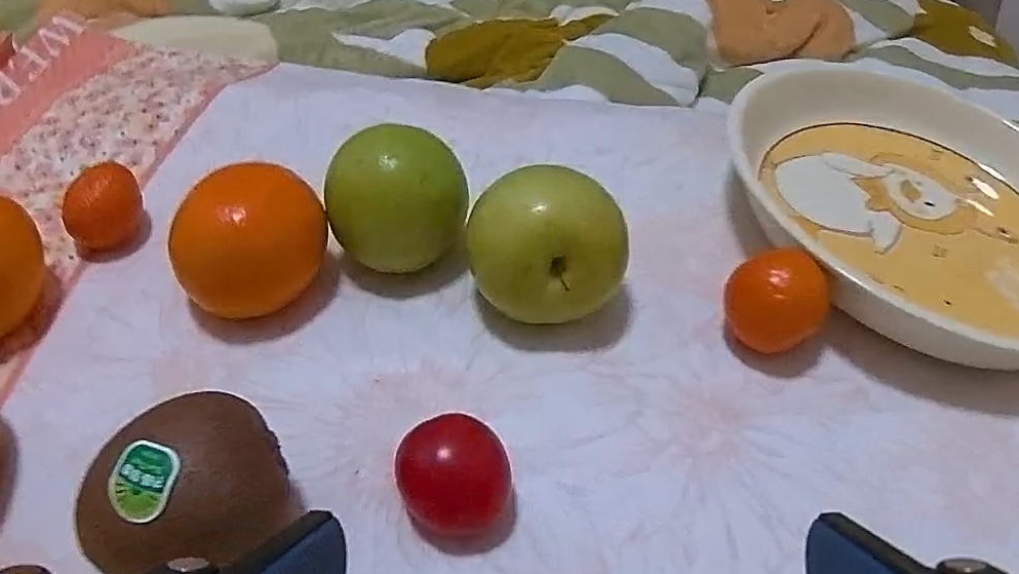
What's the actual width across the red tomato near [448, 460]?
3.0 cm

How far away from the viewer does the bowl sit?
32.0 cm

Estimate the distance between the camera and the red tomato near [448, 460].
19.7 cm

